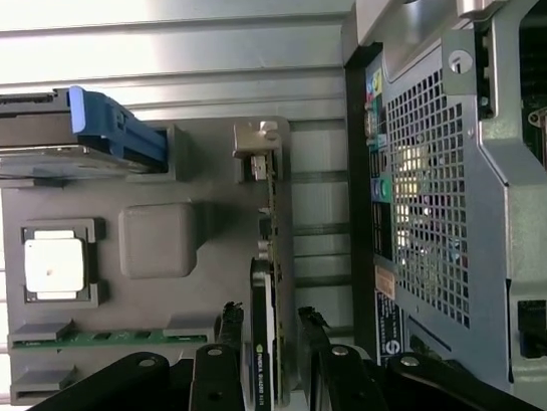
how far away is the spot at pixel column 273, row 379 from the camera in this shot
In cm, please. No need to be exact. Around 22 cm.
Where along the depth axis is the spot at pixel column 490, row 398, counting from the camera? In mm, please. Around 87 mm.
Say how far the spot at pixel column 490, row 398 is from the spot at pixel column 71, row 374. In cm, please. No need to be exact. Around 29 cm.
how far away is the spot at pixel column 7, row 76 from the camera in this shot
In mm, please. Around 293 mm.
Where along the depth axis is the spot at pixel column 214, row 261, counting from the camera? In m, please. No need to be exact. Around 0.30 m.
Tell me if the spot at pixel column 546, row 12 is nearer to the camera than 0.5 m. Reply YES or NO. YES.
